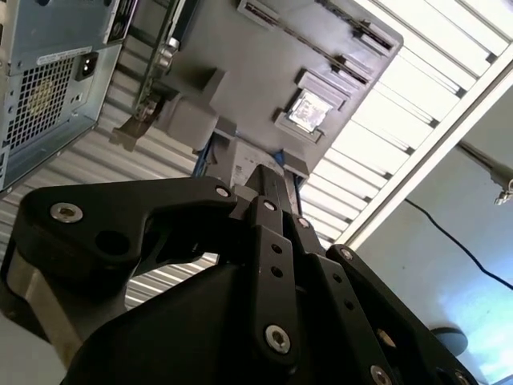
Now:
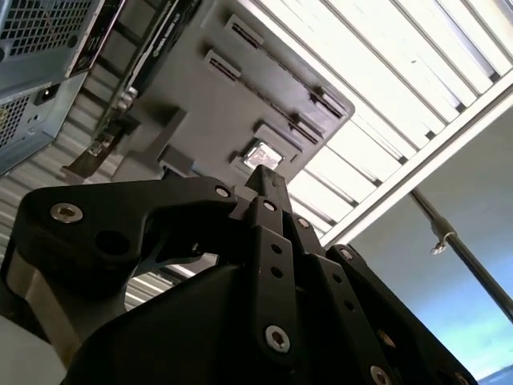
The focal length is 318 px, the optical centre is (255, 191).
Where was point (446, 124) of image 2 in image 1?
[508, 43]
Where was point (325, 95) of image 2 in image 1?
[372, 25]
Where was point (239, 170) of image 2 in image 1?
[284, 127]
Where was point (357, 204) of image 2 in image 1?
[413, 151]
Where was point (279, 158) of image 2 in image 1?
[326, 108]
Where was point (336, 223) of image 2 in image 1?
[391, 176]
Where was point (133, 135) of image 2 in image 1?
[173, 104]
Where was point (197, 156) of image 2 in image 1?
[239, 118]
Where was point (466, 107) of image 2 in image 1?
out of view
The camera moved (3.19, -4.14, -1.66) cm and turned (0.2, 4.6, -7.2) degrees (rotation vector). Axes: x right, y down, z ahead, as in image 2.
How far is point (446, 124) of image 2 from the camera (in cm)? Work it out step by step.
In image 1: (508, 43)
Lens distortion: small
With the camera's turn undone = (508, 43) rotated by (-0.2, -4.6, 7.2) degrees = (484, 82)
Disparity in y = 82 - 124 = -42 px
Pixels from centre = 82 - 191 = -109 px
Depth = (focal length * move down - pixels from centre * move ahead) / disparity = (318 * (-4.14) - (-109) * (-1.66)) / (-42) = (-1316.52 - 180.94) / (-42) = -1497.46 / (-42) = 35.7 cm
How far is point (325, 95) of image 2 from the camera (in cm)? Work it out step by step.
In image 1: (372, 25)
Lens distortion: small
With the camera's turn undone = (372, 25) rotated by (-0.2, -4.6, 7.2) degrees = (363, 45)
Disparity in y = 45 - 95 = -50 px
Pixels from centre = 45 - 191 = -146 px
Depth = (focal length * move down - pixels from centre * move ahead) / disparity = (318 * (-4.14) - (-146) * (-1.66)) / (-50) = (-1316.52 - 242.36) / (-50) = -1558.88 / (-50) = 31.2 cm
